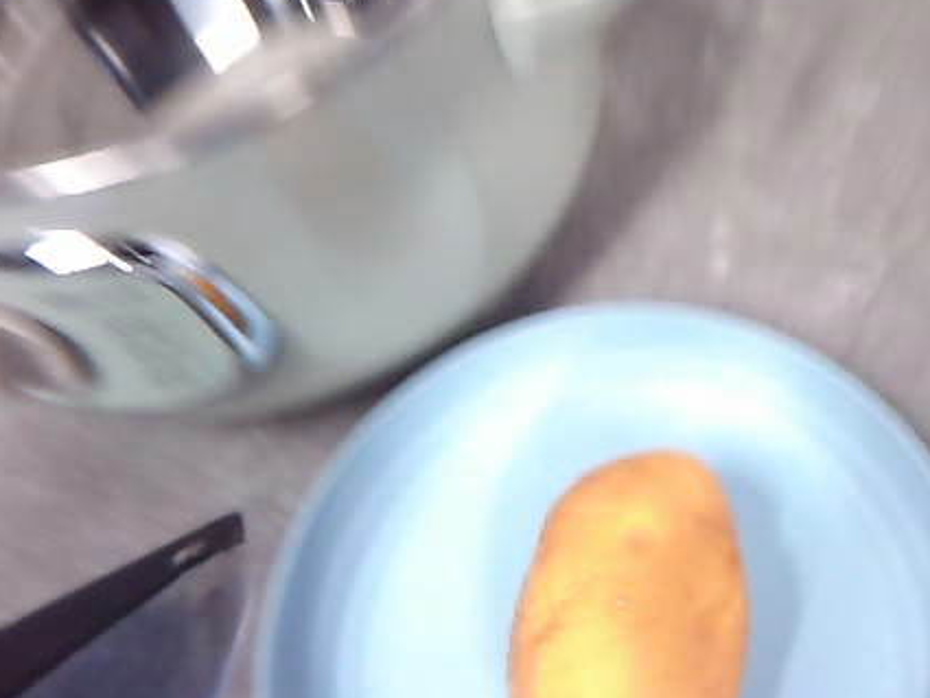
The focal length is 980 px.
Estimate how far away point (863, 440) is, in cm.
29.7
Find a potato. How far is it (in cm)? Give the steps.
Location: (629, 648)
Endpoints: (514, 621), (748, 637)
Size in pixels = √((748 - 514)² + (637 - 621)²) = 235 px
Physical size ≈ 5.8 cm
Distance from the camera = focal length × physical size / size in pixels = 980 × 5.8 / 235 = 24.2 cm
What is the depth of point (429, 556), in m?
0.304
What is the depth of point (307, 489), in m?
0.325
